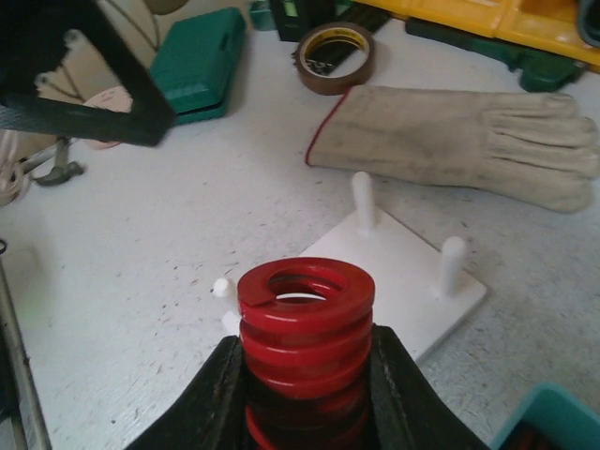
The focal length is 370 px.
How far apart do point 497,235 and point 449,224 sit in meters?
0.036

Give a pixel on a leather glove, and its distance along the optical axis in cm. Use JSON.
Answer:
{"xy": [469, 145], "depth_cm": 31.2}

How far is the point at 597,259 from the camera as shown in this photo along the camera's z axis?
0.843ft

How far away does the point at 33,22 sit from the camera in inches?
4.62

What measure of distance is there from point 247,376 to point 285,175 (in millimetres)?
307

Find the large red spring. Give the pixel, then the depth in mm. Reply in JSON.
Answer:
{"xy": [305, 328], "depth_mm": 74}

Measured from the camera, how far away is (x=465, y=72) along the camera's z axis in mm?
406

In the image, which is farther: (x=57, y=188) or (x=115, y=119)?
(x=57, y=188)

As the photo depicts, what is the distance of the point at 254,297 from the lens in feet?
0.274

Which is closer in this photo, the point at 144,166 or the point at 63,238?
the point at 63,238

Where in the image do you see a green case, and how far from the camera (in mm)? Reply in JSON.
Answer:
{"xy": [197, 52], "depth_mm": 482}

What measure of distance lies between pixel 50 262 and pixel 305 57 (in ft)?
1.215

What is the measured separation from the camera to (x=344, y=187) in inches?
13.80

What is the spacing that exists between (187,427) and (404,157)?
309mm

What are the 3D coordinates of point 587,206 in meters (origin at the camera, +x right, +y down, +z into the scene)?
(0.227, -0.013, 0.282)

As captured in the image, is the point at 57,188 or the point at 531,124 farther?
the point at 57,188

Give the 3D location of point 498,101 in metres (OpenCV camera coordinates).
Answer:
(0.194, -0.117, 0.348)

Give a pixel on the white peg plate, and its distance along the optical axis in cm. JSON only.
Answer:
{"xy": [398, 272], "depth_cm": 28.4}

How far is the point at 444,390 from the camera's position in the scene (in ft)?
0.759

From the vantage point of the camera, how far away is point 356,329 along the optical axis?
0.256 feet

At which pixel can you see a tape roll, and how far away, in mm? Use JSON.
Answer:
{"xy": [336, 56], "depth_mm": 459}

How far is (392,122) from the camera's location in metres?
0.362
